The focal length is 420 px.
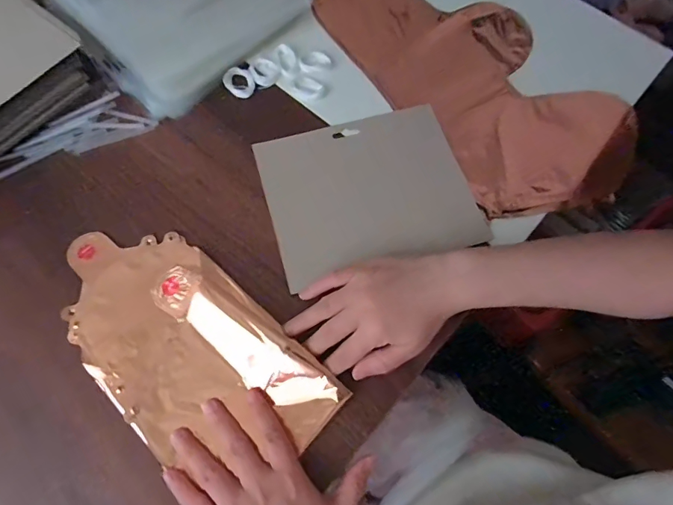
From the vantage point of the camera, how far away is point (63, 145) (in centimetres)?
41.7

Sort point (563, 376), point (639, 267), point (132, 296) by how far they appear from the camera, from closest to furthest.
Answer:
point (639, 267) → point (132, 296) → point (563, 376)

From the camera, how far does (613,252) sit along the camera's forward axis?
33.3cm

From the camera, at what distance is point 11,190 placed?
40.1 centimetres

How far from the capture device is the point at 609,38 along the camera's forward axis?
1.825 feet

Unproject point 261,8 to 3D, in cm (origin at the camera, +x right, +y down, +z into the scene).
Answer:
(-8.3, -26.9, 46.7)

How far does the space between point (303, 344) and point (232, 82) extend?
0.29 meters

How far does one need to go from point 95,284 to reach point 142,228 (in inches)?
2.55

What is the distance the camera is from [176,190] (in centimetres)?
42.2

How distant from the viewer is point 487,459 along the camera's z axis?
1.432ft

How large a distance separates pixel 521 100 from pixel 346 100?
19.1 cm

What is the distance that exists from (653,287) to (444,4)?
504mm

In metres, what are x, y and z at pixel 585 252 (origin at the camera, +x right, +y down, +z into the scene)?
(0.197, 0.000, 0.340)

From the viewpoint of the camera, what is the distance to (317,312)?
35.1 centimetres

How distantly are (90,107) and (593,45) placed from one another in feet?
2.07

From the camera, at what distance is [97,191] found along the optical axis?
16.00 inches

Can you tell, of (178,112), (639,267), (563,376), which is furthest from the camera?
(563,376)

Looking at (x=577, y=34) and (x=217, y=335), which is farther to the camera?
(x=577, y=34)

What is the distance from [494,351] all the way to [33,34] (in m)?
0.65

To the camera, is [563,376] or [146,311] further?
[563,376]

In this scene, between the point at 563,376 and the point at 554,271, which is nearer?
the point at 554,271

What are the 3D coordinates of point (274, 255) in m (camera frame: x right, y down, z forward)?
(-0.058, 0.003, 0.391)

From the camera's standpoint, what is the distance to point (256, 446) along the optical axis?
1.055 feet
